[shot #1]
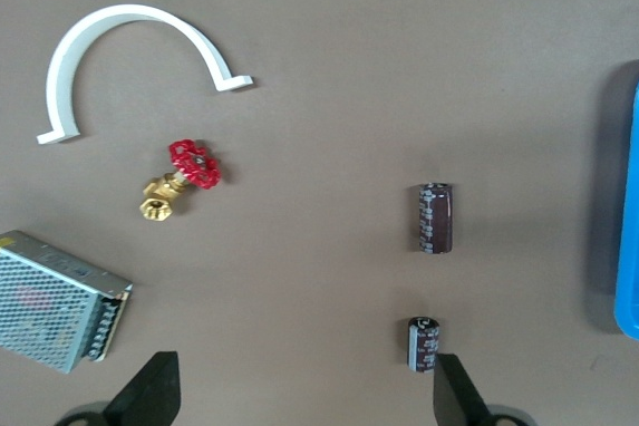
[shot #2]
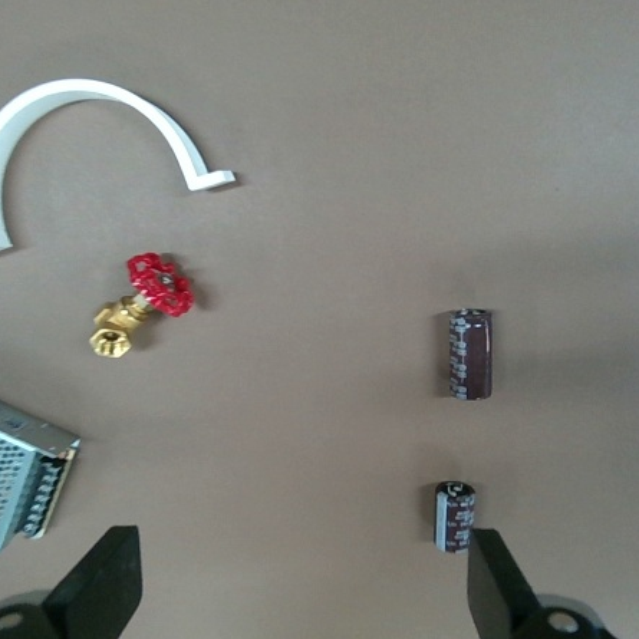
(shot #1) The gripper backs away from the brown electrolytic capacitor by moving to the left.
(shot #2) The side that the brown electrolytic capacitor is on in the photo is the right.
